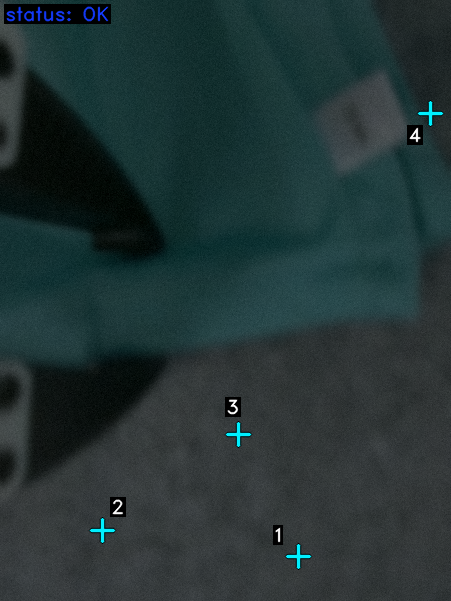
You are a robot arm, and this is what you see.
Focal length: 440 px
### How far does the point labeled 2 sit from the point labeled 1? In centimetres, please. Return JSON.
{"result_cm": 6}

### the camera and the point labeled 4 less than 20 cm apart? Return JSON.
{"result": true}

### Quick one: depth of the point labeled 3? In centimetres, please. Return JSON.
{"result_cm": 13}

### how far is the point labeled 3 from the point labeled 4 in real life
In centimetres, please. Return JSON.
{"result_cm": 11}

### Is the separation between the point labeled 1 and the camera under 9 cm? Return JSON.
{"result": false}

